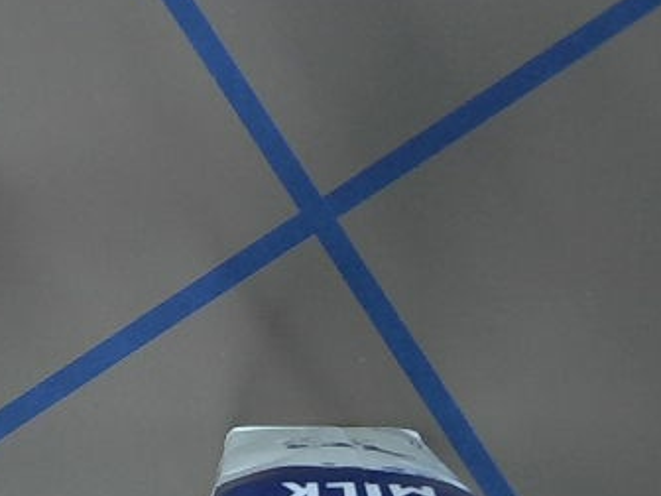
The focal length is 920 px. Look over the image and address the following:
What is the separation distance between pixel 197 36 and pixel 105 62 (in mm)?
37

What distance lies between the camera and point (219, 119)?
35.5 cm

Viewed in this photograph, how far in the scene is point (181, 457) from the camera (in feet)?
1.129

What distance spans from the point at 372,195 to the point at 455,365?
2.83 inches

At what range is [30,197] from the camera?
34.7 centimetres

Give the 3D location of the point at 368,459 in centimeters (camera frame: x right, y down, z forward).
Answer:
(1.1, 5.8, 24.9)

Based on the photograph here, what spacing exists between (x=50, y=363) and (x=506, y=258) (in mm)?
180

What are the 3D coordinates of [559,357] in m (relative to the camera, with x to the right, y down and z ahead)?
(0.086, 0.042, 0.358)

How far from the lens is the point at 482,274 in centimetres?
35.8

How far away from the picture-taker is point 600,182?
36.4 centimetres

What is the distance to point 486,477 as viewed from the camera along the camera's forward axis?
0.353m

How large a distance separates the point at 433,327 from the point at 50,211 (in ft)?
0.506

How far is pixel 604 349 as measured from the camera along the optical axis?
35.9 centimetres

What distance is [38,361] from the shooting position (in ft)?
1.125

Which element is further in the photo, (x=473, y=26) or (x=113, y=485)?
(x=473, y=26)

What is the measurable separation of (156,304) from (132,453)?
59 millimetres

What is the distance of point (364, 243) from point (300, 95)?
2.43 inches

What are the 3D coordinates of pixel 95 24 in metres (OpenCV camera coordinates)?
(-0.091, -0.086, 0.354)

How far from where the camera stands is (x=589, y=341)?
1.178ft
